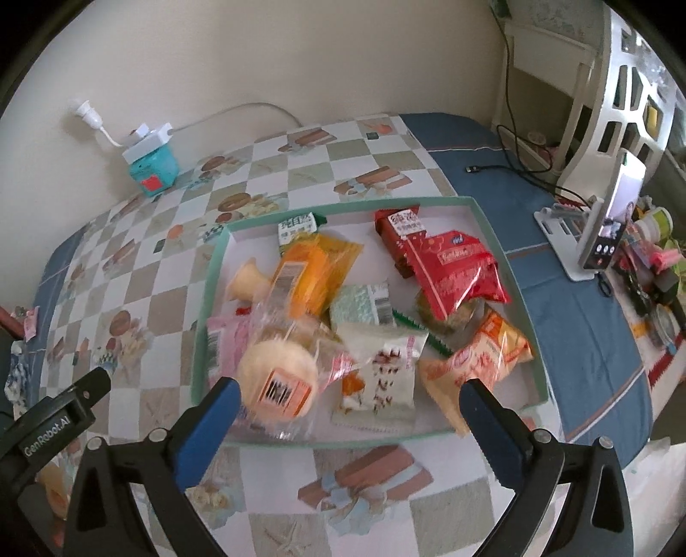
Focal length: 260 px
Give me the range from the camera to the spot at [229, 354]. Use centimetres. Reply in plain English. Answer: Measured from the camera, the spot at [229, 354] is 18.8 cm away.
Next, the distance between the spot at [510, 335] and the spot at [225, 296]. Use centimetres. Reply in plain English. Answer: The distance separating the spot at [510, 335] and the spot at [225, 296] is roughly 27.0 cm.
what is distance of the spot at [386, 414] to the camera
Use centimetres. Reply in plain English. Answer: The range from the camera to the spot at [386, 414] is 18.8 cm.
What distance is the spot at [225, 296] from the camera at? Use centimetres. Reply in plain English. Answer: The spot at [225, 296] has a depth from the camera of 25.9 cm.
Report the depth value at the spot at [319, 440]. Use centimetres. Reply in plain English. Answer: The depth of the spot at [319, 440] is 18.7 cm.
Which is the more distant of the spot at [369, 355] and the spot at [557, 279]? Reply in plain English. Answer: Depth comparison of the spot at [369, 355] and the spot at [557, 279]: the farther is the spot at [557, 279].
